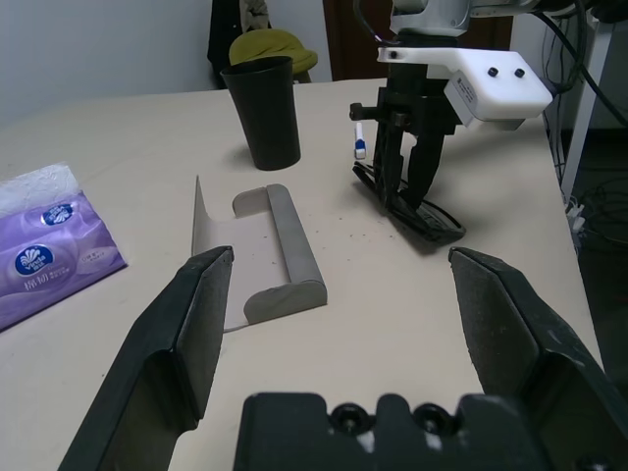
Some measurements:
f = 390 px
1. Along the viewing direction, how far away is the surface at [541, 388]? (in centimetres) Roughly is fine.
About 8 cm
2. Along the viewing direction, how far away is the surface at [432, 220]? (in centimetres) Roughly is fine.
About 31 cm
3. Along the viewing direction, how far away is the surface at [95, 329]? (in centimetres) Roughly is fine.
About 28 cm
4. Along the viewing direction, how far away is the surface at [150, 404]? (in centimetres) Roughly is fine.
About 7 cm
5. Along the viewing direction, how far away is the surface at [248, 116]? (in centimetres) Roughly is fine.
About 43 cm
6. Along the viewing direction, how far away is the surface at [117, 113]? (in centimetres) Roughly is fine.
About 89 cm
